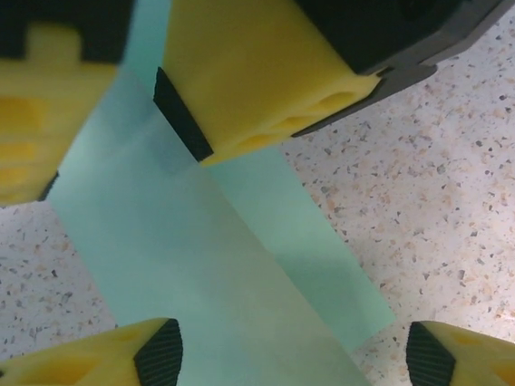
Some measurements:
[request] Is the sheet seen at 199,280 at a distance of less than 27 mm from the tips of the gripper fingers?
[reply] no
